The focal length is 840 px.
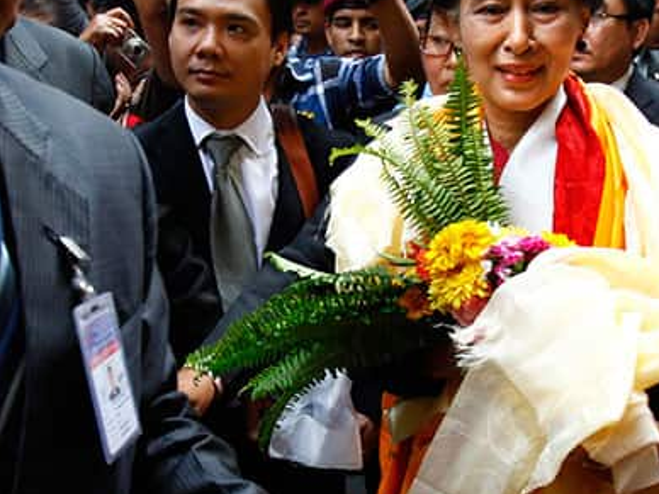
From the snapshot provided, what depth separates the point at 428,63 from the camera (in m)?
3.57

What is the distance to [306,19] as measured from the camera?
4644mm

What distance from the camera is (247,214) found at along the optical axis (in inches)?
102

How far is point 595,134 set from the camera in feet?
5.66

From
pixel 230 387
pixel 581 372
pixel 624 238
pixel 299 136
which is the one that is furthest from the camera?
pixel 299 136

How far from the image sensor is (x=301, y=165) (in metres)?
2.70

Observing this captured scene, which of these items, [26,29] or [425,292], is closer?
[425,292]

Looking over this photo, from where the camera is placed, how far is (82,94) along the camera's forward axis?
2.83 metres

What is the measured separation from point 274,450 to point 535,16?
3.47 feet

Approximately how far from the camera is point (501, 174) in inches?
69.0

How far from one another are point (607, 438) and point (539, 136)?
2.39 feet

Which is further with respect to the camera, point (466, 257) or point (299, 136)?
point (299, 136)

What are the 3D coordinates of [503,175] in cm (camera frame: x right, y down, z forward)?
(37, -15, 174)

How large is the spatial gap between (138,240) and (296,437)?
2.32 feet

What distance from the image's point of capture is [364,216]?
1.68 m

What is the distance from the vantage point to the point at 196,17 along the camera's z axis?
261 centimetres

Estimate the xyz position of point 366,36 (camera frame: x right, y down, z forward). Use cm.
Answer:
(19, -109, 428)

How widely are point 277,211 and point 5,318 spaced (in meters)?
1.53

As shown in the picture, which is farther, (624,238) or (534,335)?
(624,238)

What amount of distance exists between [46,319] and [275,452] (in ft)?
2.69

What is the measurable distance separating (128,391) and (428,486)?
1.63 feet

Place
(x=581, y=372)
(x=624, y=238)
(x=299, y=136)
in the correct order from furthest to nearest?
(x=299, y=136)
(x=624, y=238)
(x=581, y=372)

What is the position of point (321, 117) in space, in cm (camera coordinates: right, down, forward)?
(-2, -53, 348)
